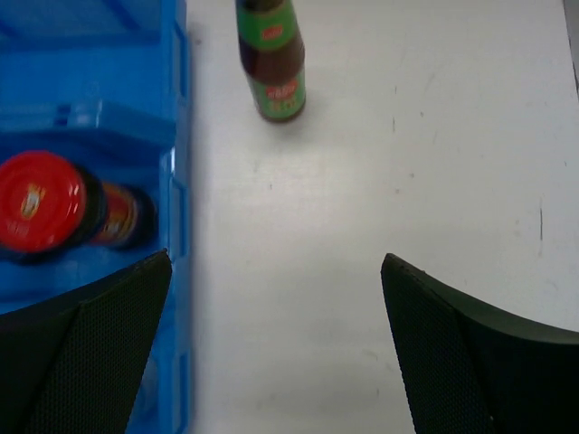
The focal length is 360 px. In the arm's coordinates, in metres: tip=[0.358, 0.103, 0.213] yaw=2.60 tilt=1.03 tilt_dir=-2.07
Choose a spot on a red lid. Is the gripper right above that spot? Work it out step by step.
Red lid: at (42, 192)
Going straight down, the gripper lands at: (298, 268)
Gap right in the picture ≈ -0.160 m
Gap up in the picture ≈ 0.045 m
Picture right, in the arm's axes = (cos(yaw), sin(yaw)) = (cos(2.60), sin(2.60)) = (-0.857, 0.516)
Picture up, in the arm's axes = (-sin(yaw), cos(yaw)) = (-0.516, -0.857)
Move = gap right × picture right + gap up × picture up = -0.160 × (-0.857, 0.516) + 0.045 × (-0.516, -0.857) = (0.114, -0.121) m
Goal = tip + move = (0.358, 0.103) + (0.114, -0.121) = (0.472, -0.018) m
Length of the move = √(0.114² + (-0.121)²) = 0.166 m
Lined up (within 0.02 m)? 0.166 ≥ 0.02, so no
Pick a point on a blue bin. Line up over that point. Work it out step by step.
Blue bin: at (95, 77)
Going straight down, the gripper lands at: (298, 268)
Gap right in the picture ≈ -0.224 m
Gap up in the picture ≈ 0.205 m
Picture right, in the arm's axes = (cos(yaw), sin(yaw)) = (cos(2.60), sin(2.60)) = (-0.857, 0.516)
Picture up, in the arm's axes = (-sin(yaw), cos(yaw)) = (-0.516, -0.857)
Move = gap right × picture right + gap up × picture up = -0.224 × (-0.857, 0.516) + 0.205 × (-0.516, -0.857) = (0.086, -0.291) m
Goal = tip + move = (0.358, 0.103) + (0.086, -0.291) = (0.444, -0.188) m
Length of the move = √(0.086² + (-0.291)²) = 0.303 m
Lined up to begin with (within 0.02 m)? 0.303 ≥ 0.02, so no
